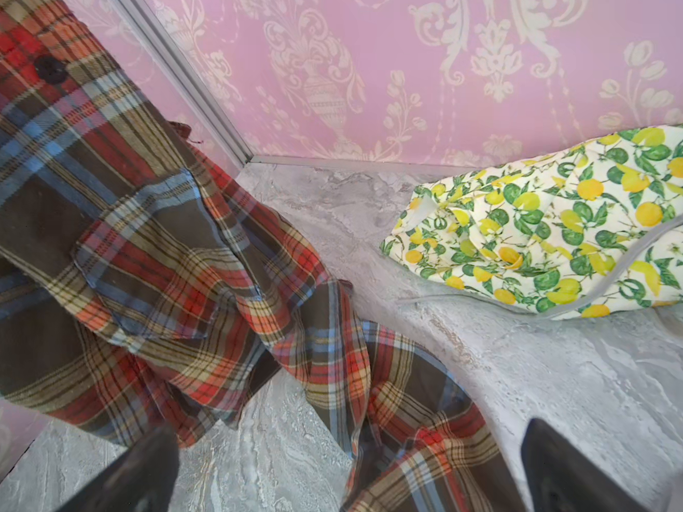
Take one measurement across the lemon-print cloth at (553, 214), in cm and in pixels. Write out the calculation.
Actual size: about 16.9 cm
Edges: (544, 155), (570, 317)
Size in pixels = sqrt((570 - 544)^2 + (317 - 155)^2) = 164 px
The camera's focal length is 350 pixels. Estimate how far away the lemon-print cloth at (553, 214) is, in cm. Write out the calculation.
Depth = focal length * actual size / size in pixels = 350 * 16.9 / 164 = 36.1 cm
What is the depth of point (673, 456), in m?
0.267
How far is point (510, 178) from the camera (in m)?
0.394
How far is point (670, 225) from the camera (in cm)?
31.8
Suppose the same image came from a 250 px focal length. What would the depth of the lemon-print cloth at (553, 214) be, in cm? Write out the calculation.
Depth = focal length * actual size / size in pixels = 250 * 16.9 / 164 = 25.8 cm
